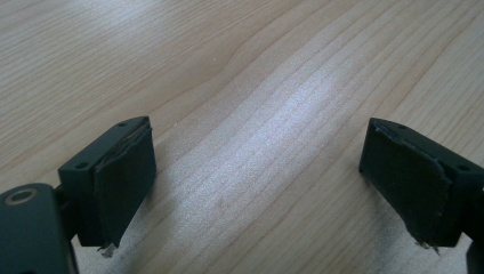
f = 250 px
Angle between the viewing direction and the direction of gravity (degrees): 23
